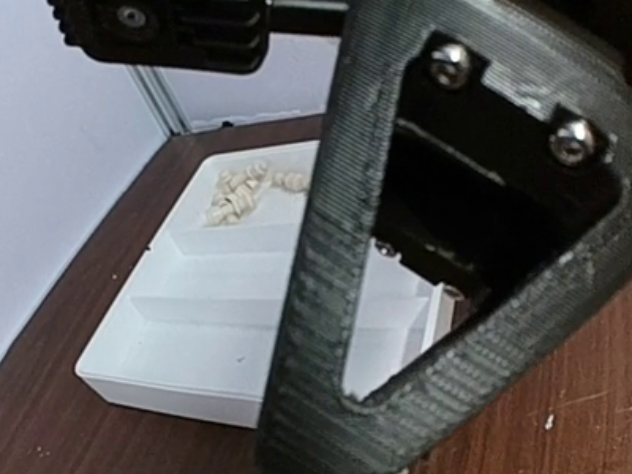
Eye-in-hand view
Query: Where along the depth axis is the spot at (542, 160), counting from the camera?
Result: Roughly 0.076 metres.
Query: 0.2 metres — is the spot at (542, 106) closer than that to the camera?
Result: Yes.
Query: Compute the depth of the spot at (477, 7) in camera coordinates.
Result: Roughly 0.072 metres.
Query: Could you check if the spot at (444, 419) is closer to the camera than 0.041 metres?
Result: No.
